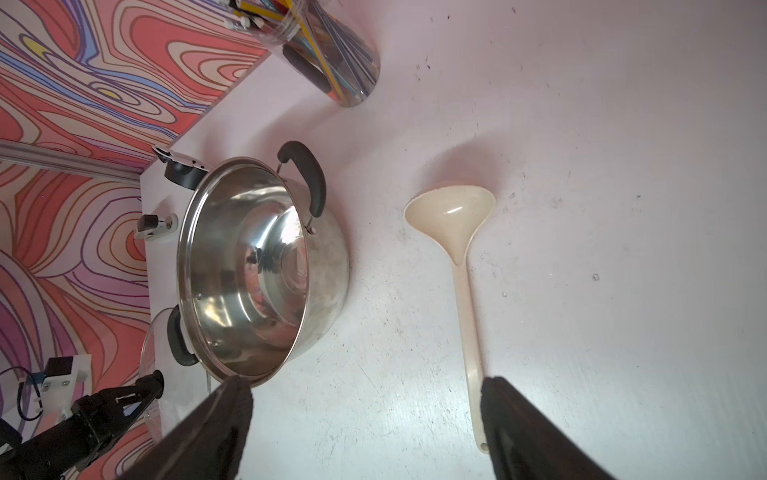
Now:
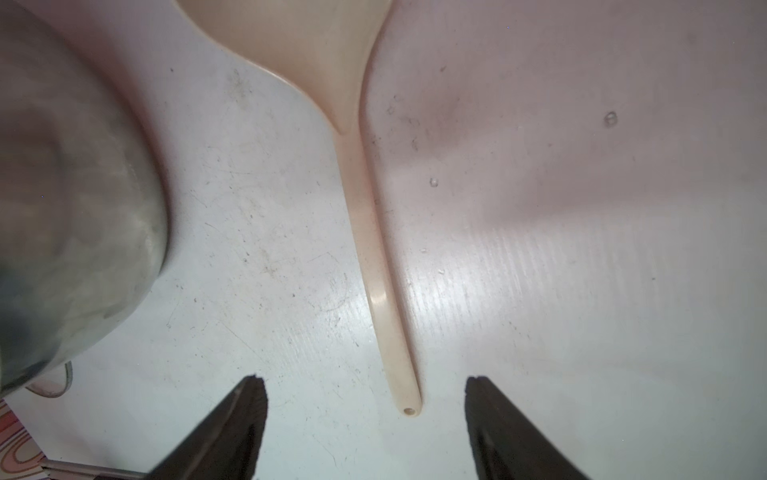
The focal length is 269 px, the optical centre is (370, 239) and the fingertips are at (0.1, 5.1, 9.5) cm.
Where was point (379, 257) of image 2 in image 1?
[472, 331]
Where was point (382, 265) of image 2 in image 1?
[474, 336]
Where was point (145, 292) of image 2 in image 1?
[319, 338]
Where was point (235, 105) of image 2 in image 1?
[399, 242]
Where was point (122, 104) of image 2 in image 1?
[342, 234]
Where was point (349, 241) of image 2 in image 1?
[454, 319]
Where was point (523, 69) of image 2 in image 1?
[550, 248]
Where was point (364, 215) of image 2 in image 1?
[465, 306]
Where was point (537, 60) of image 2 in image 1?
[557, 245]
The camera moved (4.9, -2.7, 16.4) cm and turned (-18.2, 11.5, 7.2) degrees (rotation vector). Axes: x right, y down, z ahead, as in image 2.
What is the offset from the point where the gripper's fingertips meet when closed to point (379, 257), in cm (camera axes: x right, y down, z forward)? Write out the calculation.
In image 1: (472, 331)
Lens distortion: small
With the camera's turn undone = (472, 331) rotated by (18.2, -11.5, -7.2) degrees = (415, 231)
Shift in x = 415 - 379 = 36 px
Pixels from centre = 415 - 370 = 45 px
Depth = (focal length * move right - pixels from centre * move ahead) / shift = (269 * 4.9 - 45 * 16.4) / 36 = (1318.1 - 738) / 36 = 580.1 / 36 = 16.1 cm
Right of the camera = (x - centre x) * depth / focal length = (379 - 370) * 16.1 / 269 = 0.5 cm
Down from the camera = (y - centre y) * depth / focal length = (257 - 239) * 16.1 / 269 = 1.1 cm
From the fingertips = (right, down, depth) - fingertips = (0.5, 1.1, 16.1) - (0.1, 5.1, 9.5) = (0.4, -4.0, 6.6) cm
Between the fingers? no
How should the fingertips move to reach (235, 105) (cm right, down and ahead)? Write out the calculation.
In image 1: (399, 242)
Lens distortion: small
With the camera's turn undone = (399, 242) rotated by (18.2, -11.5, -7.2) degrees = (339, 153)
Shift in x = 339 - 235 = 104 px
Pixels from centre = 339 - 370 = -31 px
Depth = (focal length * move right - pixels from centre * move ahead) / shift = (269 * 4.9 - (-31) * 16.4) / 104 = (1318.1 - (-508.4)) / 104 = 1826.5 / 104 = 17.6 cm
Right of the camera ≈ -8.9 cm
Down from the camera ≈ -8.2 cm
From the fingertips = (right, down, depth) - fingertips = (-8.9, -8.2, 17.6) - (0.1, 5.1, 9.5) = (-9.0, -13.3, 8.1) cm
Between the fingers? no
